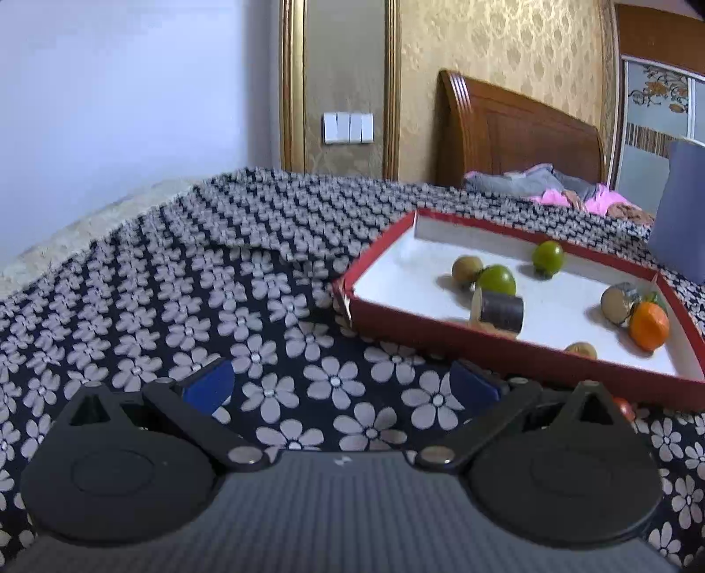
the dark flower blanket at pixel 220,287 depth (inches) = 11
camera-to-brownish fruit at pixel 466,270 distance (inches) = 10
viewer distance to the spot at 242,219 (inches) = 17
foreground pick, the red tray at pixel 520,353 vs the spot at 431,123 = red tray at pixel 520,353
lens-to-green fruit at pixel 497,280 distance (inches) = 9
the dark roll at pixel 500,314 camera distance (inches) = 8
